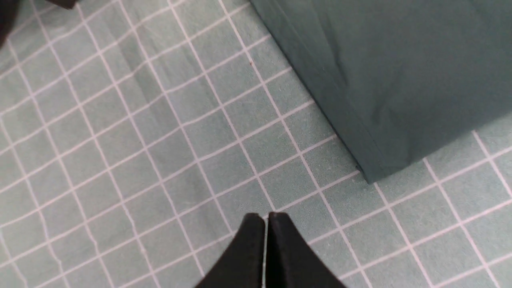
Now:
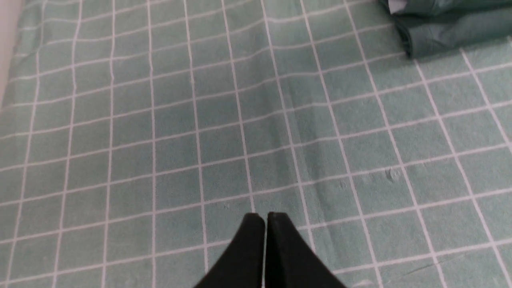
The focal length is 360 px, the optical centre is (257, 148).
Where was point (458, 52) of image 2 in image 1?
[419, 157]
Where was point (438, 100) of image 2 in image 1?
[407, 225]
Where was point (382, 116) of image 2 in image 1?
[353, 257]
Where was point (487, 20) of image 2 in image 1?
[446, 118]
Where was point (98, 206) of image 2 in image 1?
out of view
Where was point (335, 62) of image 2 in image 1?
[287, 196]
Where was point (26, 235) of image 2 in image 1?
out of view
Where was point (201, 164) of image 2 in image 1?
out of view
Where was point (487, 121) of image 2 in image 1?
[464, 242]
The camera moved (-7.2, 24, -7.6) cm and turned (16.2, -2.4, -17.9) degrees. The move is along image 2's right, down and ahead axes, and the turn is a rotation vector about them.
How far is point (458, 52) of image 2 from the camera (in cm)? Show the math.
In image 1: (419, 157)
Lens distortion: small
Without the rotation = (419, 157) rotated by (-16.2, 2.4, 17.9) degrees = (421, 320)
Parallax in y = 320 − 52 = 268 px
Pixels from centre = 320 − 148 = 172 px
Depth = (focal length × move down − pixels from centre × move ahead) ÷ parallax = (360 × 24 − 172 × (-7.6)) ÷ 268 = (8640 − (-1307.2)) ÷ 268 = 9947.2 ÷ 268 = 37.1 cm
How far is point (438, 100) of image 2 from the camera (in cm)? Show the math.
In image 1: (407, 225)
Lens distortion: small
Without the rotation = (407, 225) rotated by (-16.2, 2.4, 17.9) degrees = (393, 397)
Parallax in y = 397 − 100 = 297 px
Pixels from centre = 397 − 148 = 249 px
Depth = (focal length × move down − pixels from centre × move ahead) ÷ parallax = (360 × 24 − 249 × (-7.6)) ÷ 297 = (8640 − (-1892.4)) ÷ 297 = 10532.4 ÷ 297 = 35.5 cm
